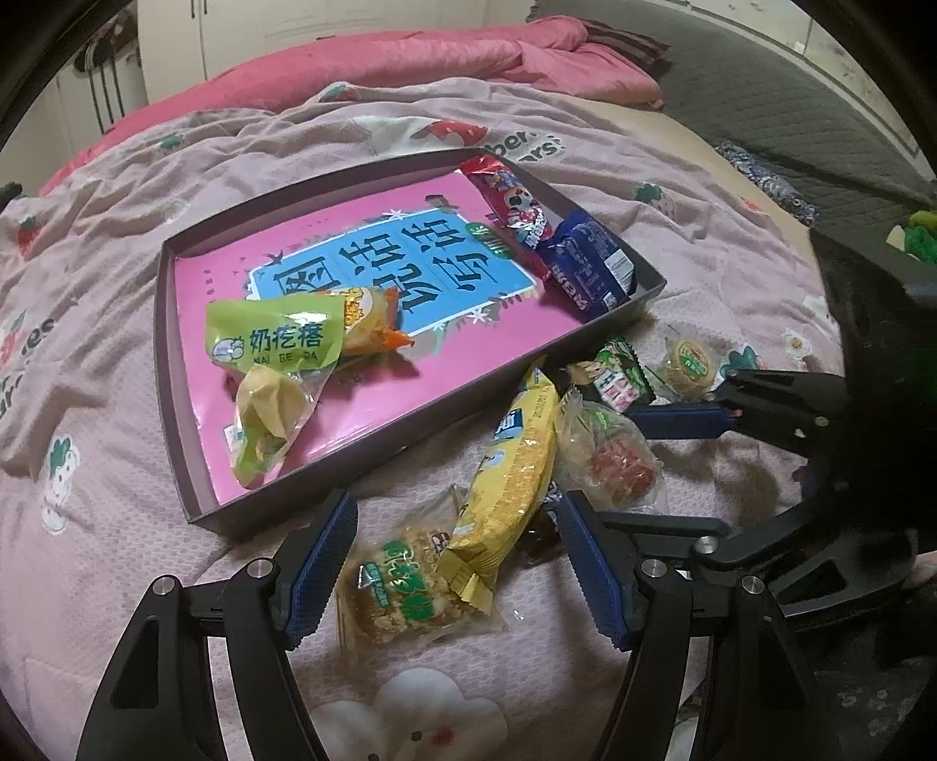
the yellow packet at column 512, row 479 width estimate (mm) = 28
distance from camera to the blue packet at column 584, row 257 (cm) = 19.8
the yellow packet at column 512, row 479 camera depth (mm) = 133
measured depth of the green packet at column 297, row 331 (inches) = 6.0
